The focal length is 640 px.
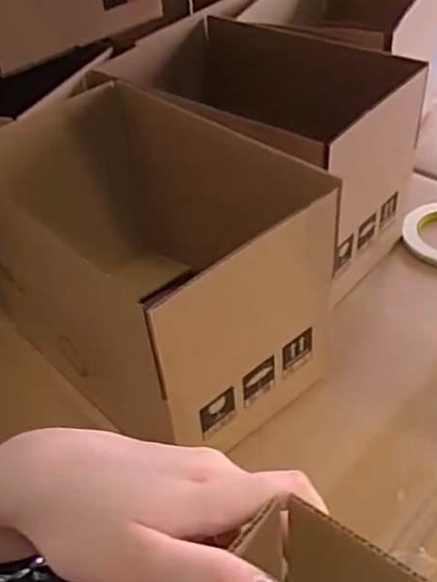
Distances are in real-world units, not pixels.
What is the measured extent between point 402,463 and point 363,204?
0.778 ft

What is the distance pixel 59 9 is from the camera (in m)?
0.663

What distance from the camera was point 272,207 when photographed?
1.633 feet

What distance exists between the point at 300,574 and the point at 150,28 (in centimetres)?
56.3

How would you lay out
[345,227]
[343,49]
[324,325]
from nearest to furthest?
[324,325]
[345,227]
[343,49]

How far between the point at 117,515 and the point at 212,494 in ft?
0.135

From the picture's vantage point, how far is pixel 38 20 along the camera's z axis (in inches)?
26.39

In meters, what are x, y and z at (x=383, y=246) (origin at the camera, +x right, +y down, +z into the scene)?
(0.176, -0.047, 0.684)

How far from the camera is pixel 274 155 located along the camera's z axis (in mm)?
490

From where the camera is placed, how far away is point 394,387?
1.851 ft

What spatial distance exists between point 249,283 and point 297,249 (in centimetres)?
4.5

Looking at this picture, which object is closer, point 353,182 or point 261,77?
point 353,182

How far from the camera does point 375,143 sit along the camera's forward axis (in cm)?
56.3

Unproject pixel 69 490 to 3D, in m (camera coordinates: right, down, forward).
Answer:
(-0.062, 0.084, 0.266)

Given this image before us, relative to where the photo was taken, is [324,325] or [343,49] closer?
[324,325]

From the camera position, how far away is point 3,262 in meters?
0.563

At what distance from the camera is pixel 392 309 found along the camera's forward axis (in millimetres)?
637

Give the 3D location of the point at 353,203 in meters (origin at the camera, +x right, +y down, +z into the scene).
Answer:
(0.122, -0.079, 0.580)

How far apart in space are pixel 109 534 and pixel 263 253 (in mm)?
222

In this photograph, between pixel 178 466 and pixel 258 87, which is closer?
pixel 178 466

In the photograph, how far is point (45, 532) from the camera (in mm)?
260

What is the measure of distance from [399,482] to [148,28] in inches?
20.01

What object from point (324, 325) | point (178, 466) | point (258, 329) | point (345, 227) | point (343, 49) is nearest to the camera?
point (178, 466)
